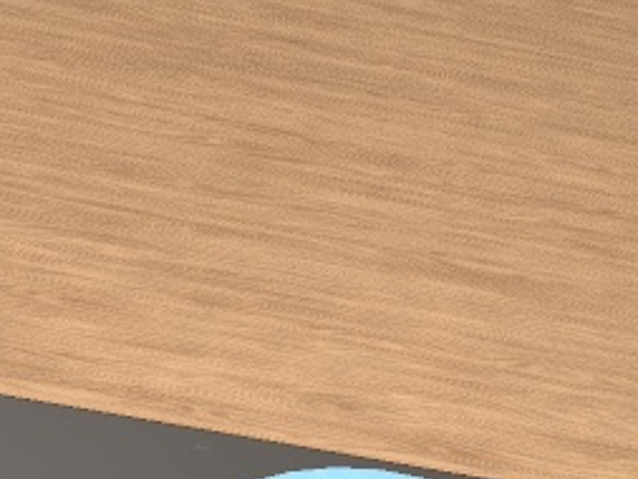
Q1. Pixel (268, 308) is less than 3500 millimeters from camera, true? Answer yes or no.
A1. Yes

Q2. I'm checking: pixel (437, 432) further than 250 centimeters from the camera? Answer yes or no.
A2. No

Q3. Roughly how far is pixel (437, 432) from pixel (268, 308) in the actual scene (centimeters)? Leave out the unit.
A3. 26.4

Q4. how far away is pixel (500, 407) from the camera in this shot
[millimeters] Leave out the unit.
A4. 1349

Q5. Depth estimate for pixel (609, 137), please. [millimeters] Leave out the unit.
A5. 1710

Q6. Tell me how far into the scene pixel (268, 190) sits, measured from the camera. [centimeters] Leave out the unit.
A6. 157.4

